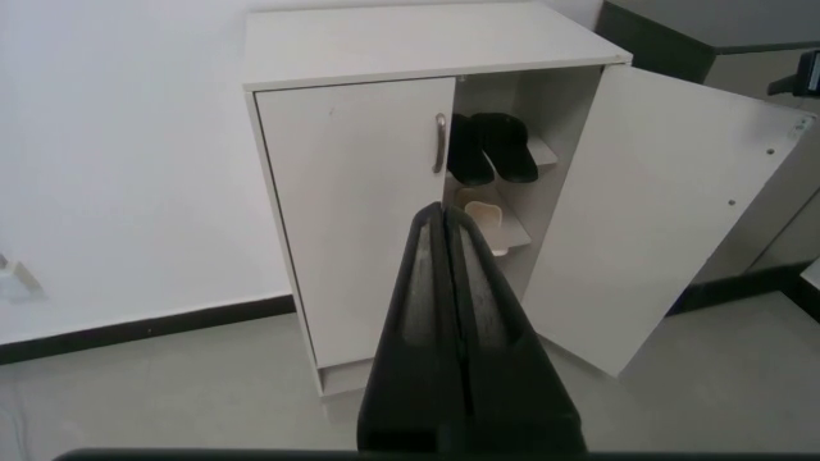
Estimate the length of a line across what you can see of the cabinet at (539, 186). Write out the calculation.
Actual size ≈ 71.0 cm
Endpoints: (272, 204), (773, 171)
Size in pixels = √((773 − 272)² + (204 − 171)²) = 502 px
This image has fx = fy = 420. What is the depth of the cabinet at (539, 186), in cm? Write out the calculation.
Depth = focal length × actual size ÷ size in pixels = 420 × 71.0 ÷ 502 = 59.4 cm
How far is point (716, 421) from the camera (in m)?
1.15
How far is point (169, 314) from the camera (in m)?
1.13
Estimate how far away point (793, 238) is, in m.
1.21
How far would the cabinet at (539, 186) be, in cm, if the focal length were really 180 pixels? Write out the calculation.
Depth = focal length × actual size ÷ size in pixels = 180 × 71.0 ÷ 502 = 25.5 cm
